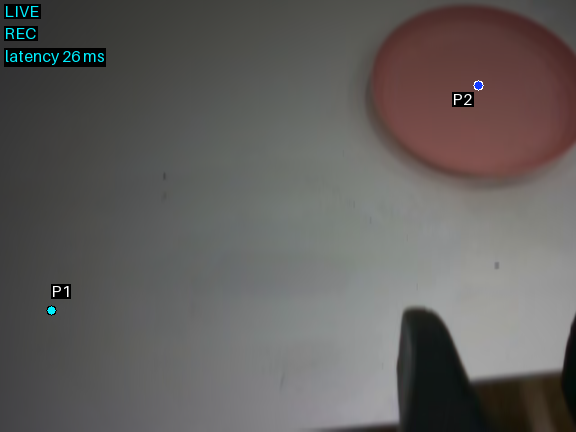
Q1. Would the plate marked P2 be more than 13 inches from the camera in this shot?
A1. Yes.

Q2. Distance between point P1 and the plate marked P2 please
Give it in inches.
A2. 16.6 inches.

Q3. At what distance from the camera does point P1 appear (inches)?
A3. 16.7 inches.

